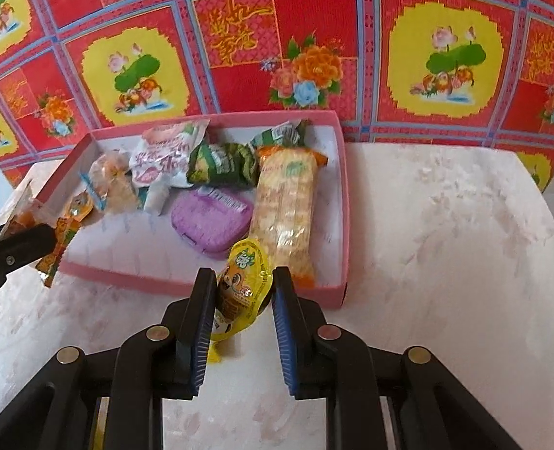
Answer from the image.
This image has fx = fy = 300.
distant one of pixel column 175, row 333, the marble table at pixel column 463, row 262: The marble table at pixel column 463, row 262
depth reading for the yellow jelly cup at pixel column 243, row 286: 11.1 centimetres
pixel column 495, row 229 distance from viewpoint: 18.4 centimetres
